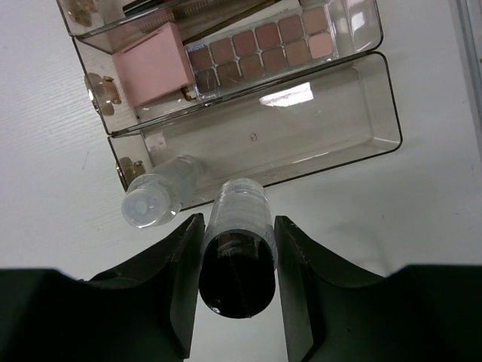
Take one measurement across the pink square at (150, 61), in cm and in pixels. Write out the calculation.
Actual size: about 5.1 cm
Edges: (141, 40), (165, 94)
Size in the image = sqrt((165 - 141)^2 + (94 - 40)^2) = 59 px
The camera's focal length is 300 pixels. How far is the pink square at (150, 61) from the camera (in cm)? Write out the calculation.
Depth = focal length * actual size / size in the image = 300 * 5.1 / 59 = 25.9 cm
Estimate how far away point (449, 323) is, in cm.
3.0
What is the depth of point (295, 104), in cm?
28.5
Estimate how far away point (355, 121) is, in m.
0.284
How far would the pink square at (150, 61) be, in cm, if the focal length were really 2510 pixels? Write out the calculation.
Depth = focal length * actual size / size in the image = 2510 * 5.1 / 59 = 217.0 cm
